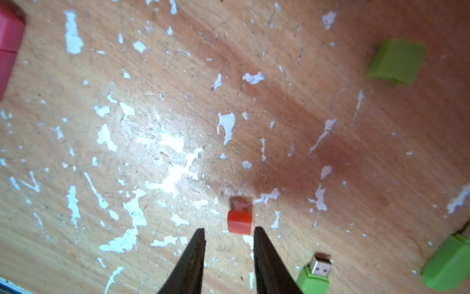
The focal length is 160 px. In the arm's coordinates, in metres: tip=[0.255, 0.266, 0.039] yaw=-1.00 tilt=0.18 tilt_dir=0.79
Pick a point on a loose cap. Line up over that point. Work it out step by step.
Loose cap: pixel (239, 218)
Where the gripper would land: (232, 217)
Offset right in the image ≈ 0.004 m
Offset up in the image ≈ -0.001 m
Image right, in the arm's axes = (cos(yaw), sin(yaw)) = (cos(-1.00), sin(-1.00)) = (0.540, -0.841)
Image up, in the arm's axes = (-sin(yaw), cos(yaw)) = (0.841, 0.540)
Move = offset right × image right + offset up × image up = 0.004 × (0.540, -0.841) + (-0.001) × (0.841, 0.540) = (0.001, -0.004) m
Target = tip + move = (0.255, 0.266) + (0.001, -0.004) = (0.256, 0.262) m
Distance to move = √(0.001² + (-0.004)²) = 0.004 m
Lined up before the move (within 0.02 m)? 0.004 < 0.02, so yes
